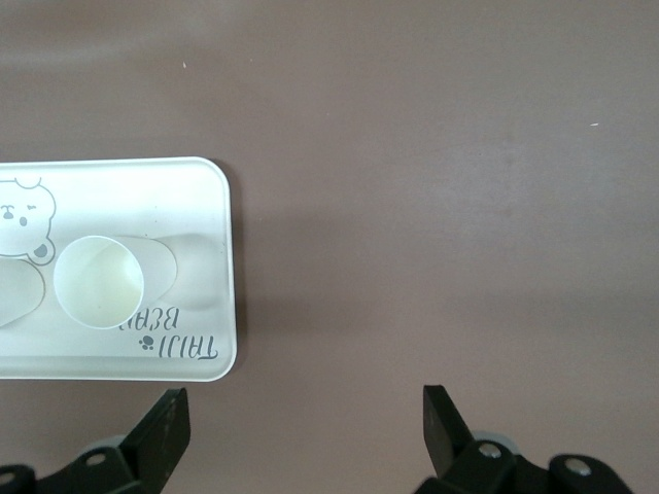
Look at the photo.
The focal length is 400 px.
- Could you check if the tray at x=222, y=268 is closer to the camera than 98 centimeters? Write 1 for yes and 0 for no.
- 1
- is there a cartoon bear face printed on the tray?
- yes, there is
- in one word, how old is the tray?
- unknown
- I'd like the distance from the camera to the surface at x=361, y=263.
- 38.5 centimeters
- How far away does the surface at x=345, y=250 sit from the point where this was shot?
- 38.5 centimeters
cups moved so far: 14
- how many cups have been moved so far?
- 14 cups
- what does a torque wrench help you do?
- it helps you tighten a bolt or nut to a specific amount of torque.
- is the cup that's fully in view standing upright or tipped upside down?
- standing upright
